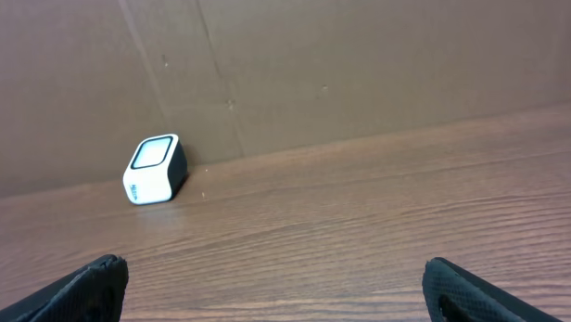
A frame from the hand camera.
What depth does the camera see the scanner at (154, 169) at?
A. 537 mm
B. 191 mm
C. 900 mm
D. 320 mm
A.
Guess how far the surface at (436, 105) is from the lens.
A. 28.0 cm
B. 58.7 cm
B.
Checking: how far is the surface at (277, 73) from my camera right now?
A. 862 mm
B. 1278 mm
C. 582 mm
C.
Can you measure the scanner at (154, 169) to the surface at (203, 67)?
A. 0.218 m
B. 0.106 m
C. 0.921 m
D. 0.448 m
A.
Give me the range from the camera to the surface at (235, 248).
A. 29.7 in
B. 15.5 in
B.
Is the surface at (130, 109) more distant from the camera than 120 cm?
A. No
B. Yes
A.
